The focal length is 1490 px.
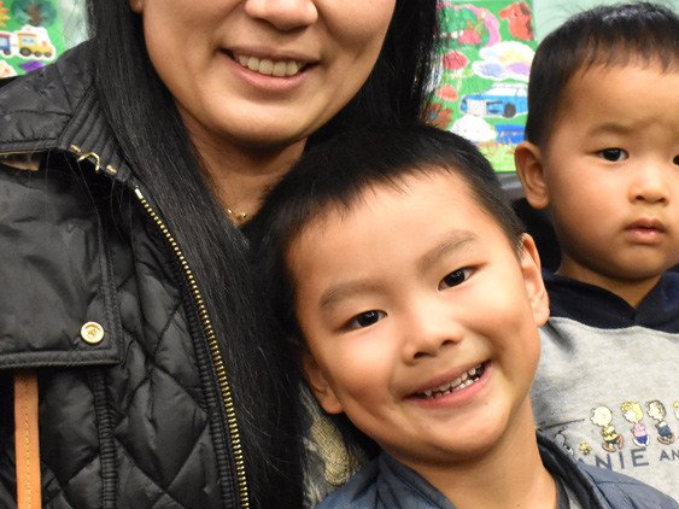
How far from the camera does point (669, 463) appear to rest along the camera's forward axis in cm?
177

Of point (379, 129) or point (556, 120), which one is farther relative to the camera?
point (556, 120)

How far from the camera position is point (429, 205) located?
1.45 metres

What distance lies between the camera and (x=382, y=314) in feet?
4.72

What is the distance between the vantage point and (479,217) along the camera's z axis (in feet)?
4.85

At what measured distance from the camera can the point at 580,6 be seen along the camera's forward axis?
3.15 meters

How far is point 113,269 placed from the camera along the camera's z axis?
1477mm

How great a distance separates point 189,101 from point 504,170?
1222mm

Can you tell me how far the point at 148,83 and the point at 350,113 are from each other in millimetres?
269

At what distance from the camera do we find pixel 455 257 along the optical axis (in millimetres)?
1428

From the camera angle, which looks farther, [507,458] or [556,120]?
[556,120]

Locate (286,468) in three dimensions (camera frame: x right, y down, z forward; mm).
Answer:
(-54, 218, 1532)

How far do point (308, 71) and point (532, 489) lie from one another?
1.62ft

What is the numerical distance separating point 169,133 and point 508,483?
497 millimetres

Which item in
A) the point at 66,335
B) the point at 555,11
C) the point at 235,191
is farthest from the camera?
the point at 555,11

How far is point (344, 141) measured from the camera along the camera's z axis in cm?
155

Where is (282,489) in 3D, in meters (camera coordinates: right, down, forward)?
(-0.06, 0.24, 1.53)

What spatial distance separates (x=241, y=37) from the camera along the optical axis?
5.03ft

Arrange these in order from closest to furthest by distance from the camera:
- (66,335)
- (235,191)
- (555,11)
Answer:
(66,335)
(235,191)
(555,11)

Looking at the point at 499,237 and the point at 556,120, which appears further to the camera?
the point at 556,120

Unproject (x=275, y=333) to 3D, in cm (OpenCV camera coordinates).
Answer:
(-7, 8, 153)

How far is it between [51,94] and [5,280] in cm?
23

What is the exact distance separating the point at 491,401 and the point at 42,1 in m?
1.37
